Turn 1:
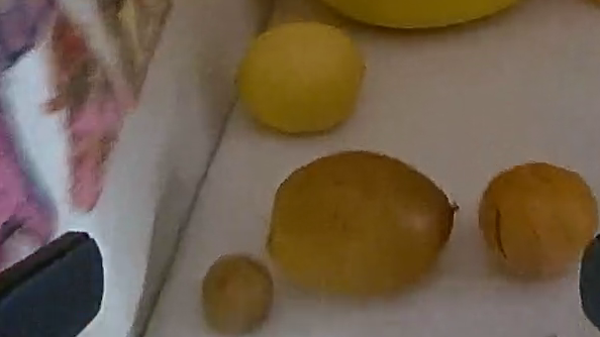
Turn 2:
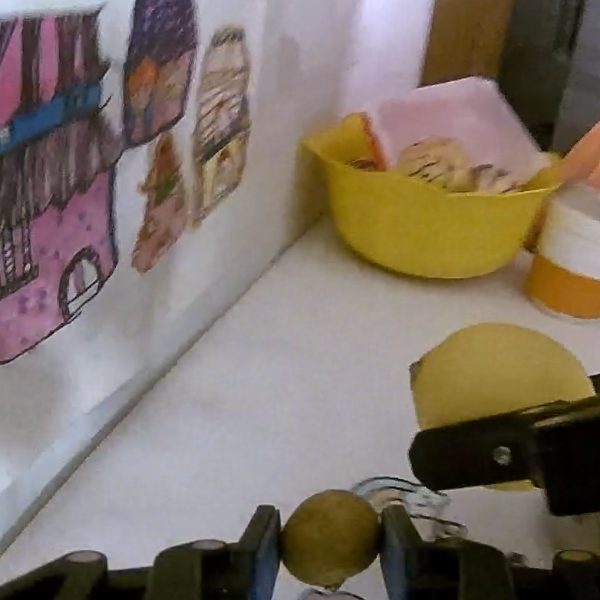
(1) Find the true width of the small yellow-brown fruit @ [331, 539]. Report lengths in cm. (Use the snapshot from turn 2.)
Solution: Approximately 2.6 centimetres.
